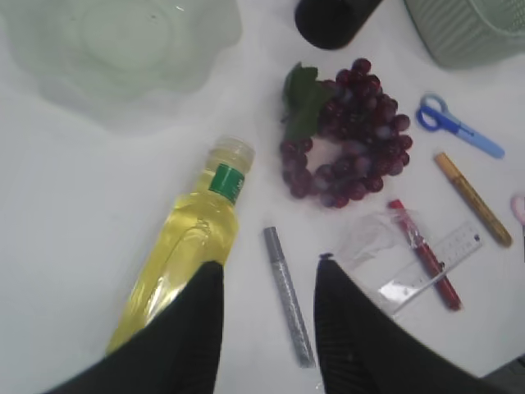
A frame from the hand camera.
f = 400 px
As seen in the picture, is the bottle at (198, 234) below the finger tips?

no

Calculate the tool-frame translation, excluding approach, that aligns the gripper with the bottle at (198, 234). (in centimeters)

5.5 cm left, 8.0 cm down

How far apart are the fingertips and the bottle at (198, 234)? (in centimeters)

roughly 20.9 cm

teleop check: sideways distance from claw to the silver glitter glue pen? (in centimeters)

1.3 cm right

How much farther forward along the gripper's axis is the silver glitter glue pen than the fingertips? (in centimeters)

roughly 22.4 cm

